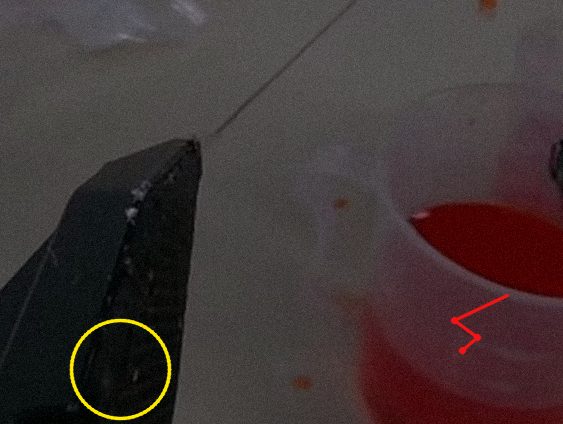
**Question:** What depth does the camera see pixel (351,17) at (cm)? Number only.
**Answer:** 47.7

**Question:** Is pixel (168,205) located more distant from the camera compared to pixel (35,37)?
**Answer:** No

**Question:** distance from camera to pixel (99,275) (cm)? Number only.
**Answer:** 6.8

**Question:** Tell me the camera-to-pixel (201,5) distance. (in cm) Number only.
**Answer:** 48.3

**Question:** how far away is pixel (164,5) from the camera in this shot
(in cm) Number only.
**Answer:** 43.6

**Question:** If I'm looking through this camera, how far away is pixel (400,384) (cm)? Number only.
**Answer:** 26.0

